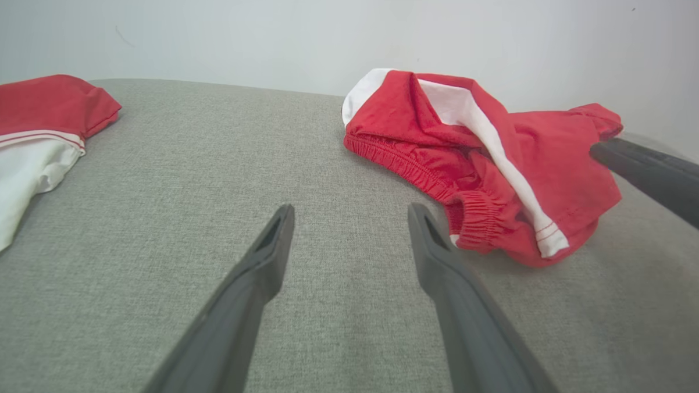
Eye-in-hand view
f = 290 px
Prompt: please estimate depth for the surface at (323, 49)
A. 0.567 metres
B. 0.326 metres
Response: A. 0.567 metres

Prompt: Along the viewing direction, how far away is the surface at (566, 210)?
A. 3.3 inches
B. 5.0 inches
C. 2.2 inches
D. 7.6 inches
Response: D. 7.6 inches

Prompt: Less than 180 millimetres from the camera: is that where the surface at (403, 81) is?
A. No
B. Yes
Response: A. No

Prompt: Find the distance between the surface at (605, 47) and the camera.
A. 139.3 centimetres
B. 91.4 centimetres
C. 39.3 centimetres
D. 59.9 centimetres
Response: D. 59.9 centimetres

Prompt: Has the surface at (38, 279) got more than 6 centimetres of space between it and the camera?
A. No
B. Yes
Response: B. Yes

